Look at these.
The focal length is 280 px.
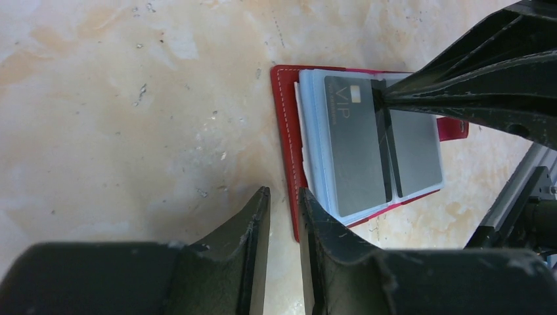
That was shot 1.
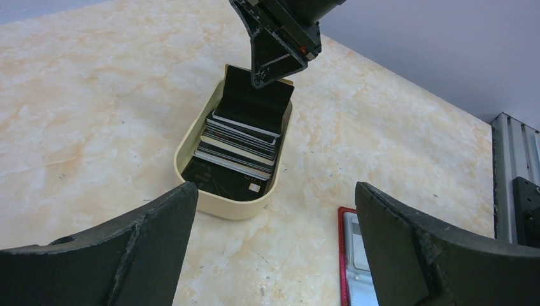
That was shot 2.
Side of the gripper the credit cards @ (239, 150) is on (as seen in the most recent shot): left
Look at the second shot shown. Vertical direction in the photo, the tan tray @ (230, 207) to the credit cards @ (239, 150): up.
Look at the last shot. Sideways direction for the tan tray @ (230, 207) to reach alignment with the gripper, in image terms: right.
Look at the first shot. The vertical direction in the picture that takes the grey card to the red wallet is up.
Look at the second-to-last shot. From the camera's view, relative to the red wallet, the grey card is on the left.
